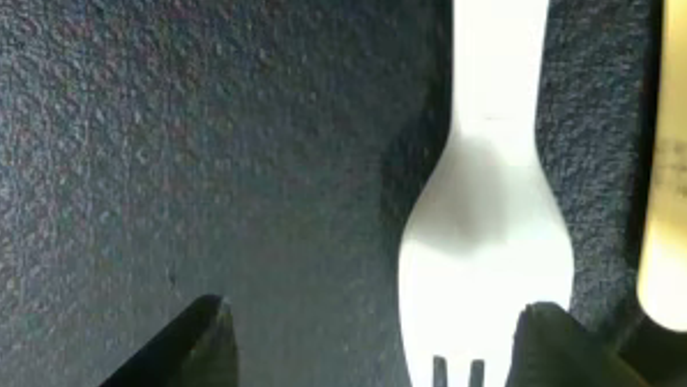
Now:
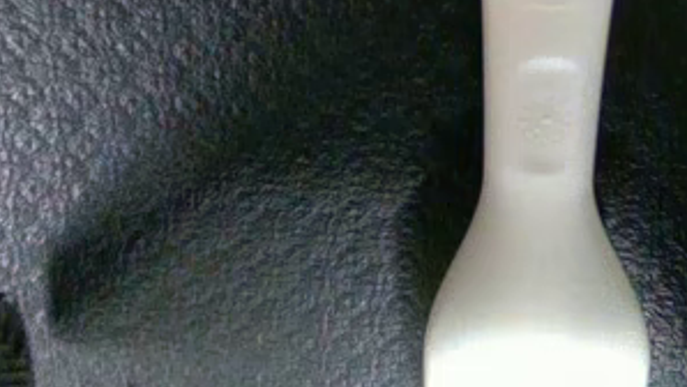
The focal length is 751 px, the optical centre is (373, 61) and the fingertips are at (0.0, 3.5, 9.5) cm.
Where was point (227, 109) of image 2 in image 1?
[255, 54]
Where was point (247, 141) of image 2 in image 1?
[271, 78]
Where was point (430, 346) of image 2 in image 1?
[404, 257]
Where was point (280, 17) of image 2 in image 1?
out of view
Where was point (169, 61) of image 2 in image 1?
[214, 15]
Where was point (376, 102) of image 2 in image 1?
[371, 52]
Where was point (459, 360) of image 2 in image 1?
[428, 271]
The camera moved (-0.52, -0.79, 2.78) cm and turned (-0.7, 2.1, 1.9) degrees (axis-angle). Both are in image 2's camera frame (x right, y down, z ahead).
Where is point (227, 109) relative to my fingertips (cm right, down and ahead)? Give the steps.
In image 1: (255, 54)
Lens distortion: small
Without the rotation = (255, 54) rotated by (0.7, -2.1, -1.9) degrees = (226, 49)
Parallax in y = 49 - 109 = -60 px
Pixels from centre = 49 - 61 = -12 px
Depth = (focal length × move down - pixels from centre × move ahead) / parallax = (751 × (-0.79) - (-12) × 2.78) / (-60) = (-593.29 - (-33.36)) / (-60) = -559.93 / (-60) = 9.3 cm
Right of the camera = (x - centre x) × depth / focal length = (227 - 373) × 9.3 / 751 = -1.8 cm
Down from the camera = (y - centre y) × depth / focal length = (109 - 61) × 9.3 / 751 = 0.6 cm
Offset = (right, down, depth) - fingertips = (-1.8, 0.6, 9.3) - (0.0, 3.5, 9.5) = (-1.8, -2.9, -0.2) cm
If I closed now, would that point be between the fingertips? no
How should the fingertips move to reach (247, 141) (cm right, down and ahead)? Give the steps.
In image 1: (271, 78)
Lens distortion: small
Without the rotation = (271, 78) rotated by (0.7, -2.1, -1.9) degrees = (243, 73)
Parallax in y = 73 - 141 = -68 px
Pixels from centre = 73 - 61 = 12 px
Depth = (focal length × move down - pixels from centre × move ahead) / parallax = (751 × (-0.79) - 12 × 2.78) / (-68) = (-593.29 - 33.36) / (-68) = -626.65 / (-68) = 9.2 cm
Right of the camera = (x - centre x) × depth / focal length = (247 - 373) × 9.2 / 751 = -1.5 cm
Down from the camera = (y - centre y) × depth / focal length = (141 - 61) × 9.2 / 751 = 1.0 cm
Offset = (right, down, depth) - fingertips = (-1.5, 1.0, 9.2) - (0.0, 3.5, 9.5) = (-1.5, -2.5, -0.3) cm
If I closed now, would that point be between the fingertips? no
